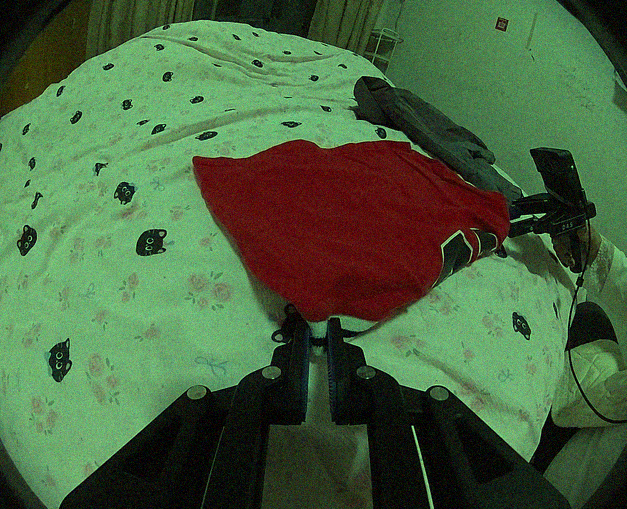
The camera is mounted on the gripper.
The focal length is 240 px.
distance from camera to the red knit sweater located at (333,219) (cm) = 17.4
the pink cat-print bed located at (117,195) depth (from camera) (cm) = 17.8
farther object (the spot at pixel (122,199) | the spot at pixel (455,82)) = spot at pixel (455,82)
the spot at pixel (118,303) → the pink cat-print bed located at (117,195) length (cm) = 13.5
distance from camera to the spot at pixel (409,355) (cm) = 12.6
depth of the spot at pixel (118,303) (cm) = 11.7
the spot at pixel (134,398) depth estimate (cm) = 8.0
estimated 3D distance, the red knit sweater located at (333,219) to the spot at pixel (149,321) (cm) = 14.3
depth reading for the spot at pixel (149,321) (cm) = 11.5
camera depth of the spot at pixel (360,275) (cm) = 12.1
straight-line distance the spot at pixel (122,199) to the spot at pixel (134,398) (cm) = 19.1
